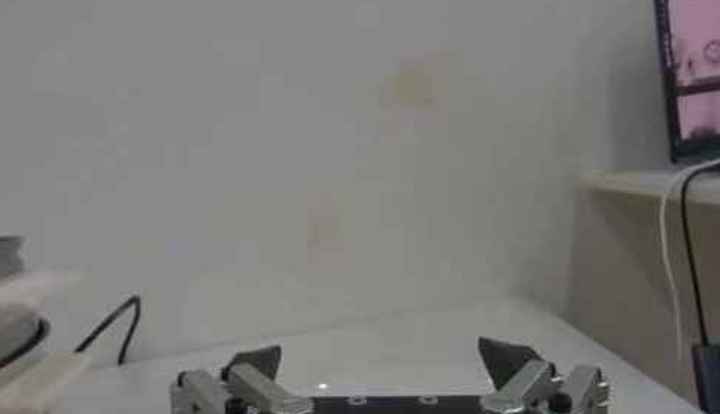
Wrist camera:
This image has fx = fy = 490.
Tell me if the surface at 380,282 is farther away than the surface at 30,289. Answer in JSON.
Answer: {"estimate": true}
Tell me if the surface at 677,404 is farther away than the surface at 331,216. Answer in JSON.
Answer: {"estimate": false}
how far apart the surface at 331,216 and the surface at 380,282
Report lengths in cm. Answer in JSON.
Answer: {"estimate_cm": 12.0}
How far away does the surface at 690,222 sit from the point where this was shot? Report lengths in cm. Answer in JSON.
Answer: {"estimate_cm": 72.1}
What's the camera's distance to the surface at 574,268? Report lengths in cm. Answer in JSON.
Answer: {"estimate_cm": 74.0}
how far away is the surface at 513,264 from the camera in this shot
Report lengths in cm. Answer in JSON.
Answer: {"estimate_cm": 73.0}
